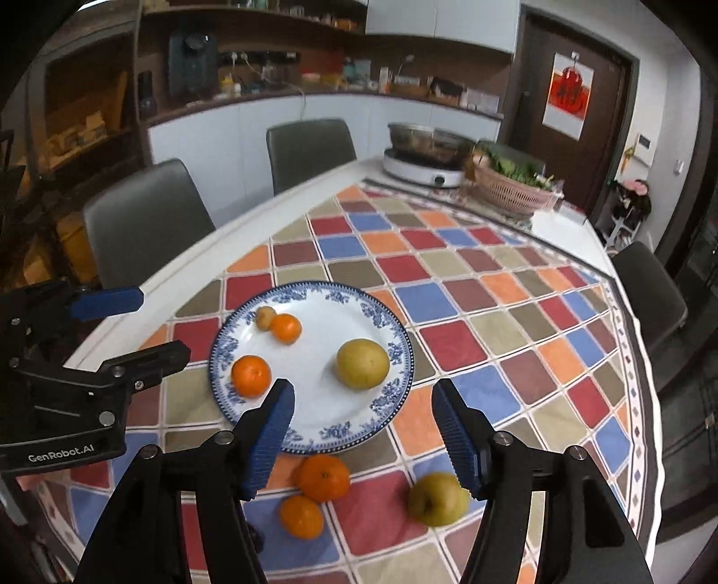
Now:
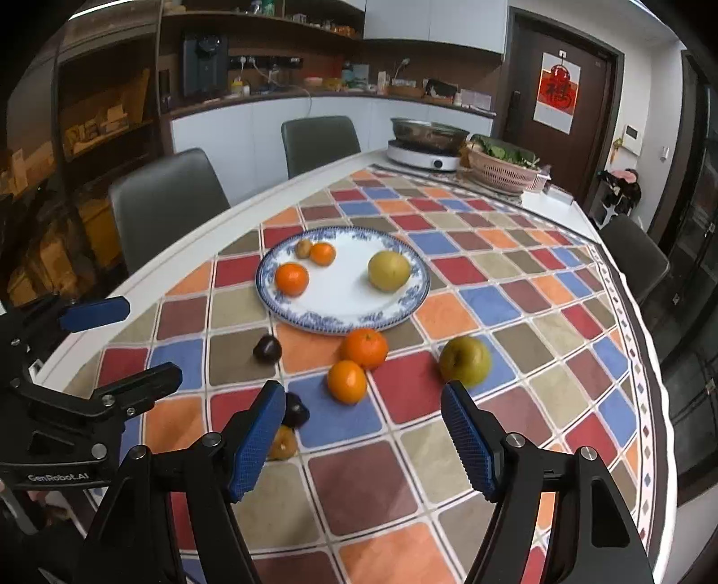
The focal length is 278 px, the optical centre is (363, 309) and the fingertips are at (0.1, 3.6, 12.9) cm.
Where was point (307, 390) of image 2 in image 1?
[260, 515]
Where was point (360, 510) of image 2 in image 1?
out of view
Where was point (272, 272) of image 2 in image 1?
[227, 357]
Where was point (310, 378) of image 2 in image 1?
[263, 501]
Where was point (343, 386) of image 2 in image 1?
[295, 527]
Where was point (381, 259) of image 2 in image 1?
[353, 354]
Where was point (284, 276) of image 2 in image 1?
[240, 371]
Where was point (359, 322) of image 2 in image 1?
[321, 438]
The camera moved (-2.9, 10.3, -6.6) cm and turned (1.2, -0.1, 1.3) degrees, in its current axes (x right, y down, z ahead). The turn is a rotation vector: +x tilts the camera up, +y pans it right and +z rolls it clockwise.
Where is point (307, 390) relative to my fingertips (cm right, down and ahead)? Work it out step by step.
Match in image 1: (260, 515)
Lens distortion: too large to triangulate
Estimated depth ≈ 23.5 cm
Right of the camera ≈ -5.0 cm
Down from the camera ≈ 7.2 cm
Offset = (right, down, depth) − fingertips = (-5.0, 7.2, 23.5) − (0.1, 3.6, 12.9) = (-5.1, 3.6, 10.6) cm
Between the fingers? no
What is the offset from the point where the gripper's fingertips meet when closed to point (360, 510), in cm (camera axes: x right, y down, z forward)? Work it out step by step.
Match in image 1: out of view, so can't triangulate
Estimated depth ≈ 16.3 cm
Right of the camera ≈ -0.2 cm
Down from the camera ≈ 14.5 cm
Offset = (right, down, depth) − fingertips = (-0.2, 14.5, 16.3) − (0.1, 3.6, 12.9) = (-0.3, 10.9, 3.4) cm
Between the fingers? no
